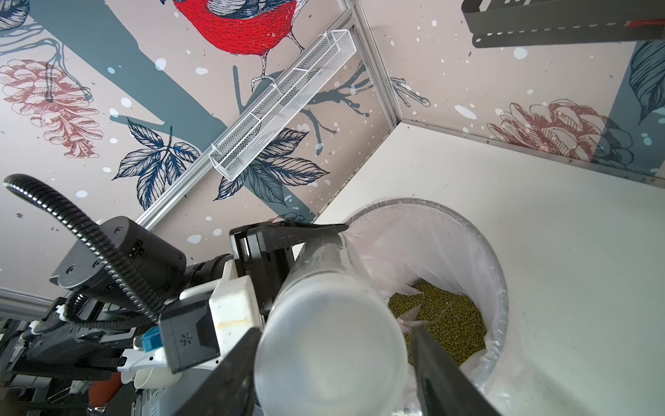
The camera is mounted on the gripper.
the surface at (445, 253) distance to camera ... 37.0 cm
the surface at (517, 106) z-depth ... 53.9 cm
range to the surface at (425, 97) ... 72.4 cm
